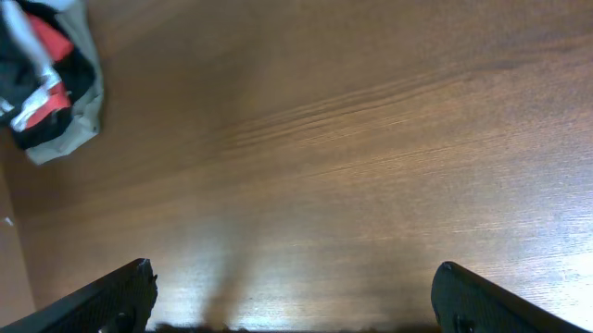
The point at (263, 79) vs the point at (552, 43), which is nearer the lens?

point at (552, 43)

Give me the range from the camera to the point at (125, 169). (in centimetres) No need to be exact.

63

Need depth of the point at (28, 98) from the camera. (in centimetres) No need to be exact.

59

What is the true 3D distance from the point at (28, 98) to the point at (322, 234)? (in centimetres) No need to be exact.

63

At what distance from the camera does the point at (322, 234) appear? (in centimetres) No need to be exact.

45

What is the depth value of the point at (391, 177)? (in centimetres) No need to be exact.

40

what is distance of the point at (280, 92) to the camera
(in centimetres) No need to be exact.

46

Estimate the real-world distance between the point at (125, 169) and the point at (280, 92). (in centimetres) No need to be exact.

39

